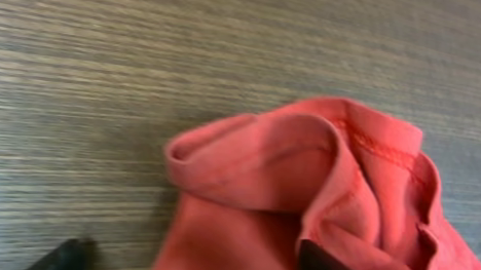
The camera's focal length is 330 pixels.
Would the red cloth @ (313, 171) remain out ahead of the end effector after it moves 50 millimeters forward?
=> No.
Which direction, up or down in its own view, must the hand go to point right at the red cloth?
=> Up.
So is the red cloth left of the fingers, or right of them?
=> Right.
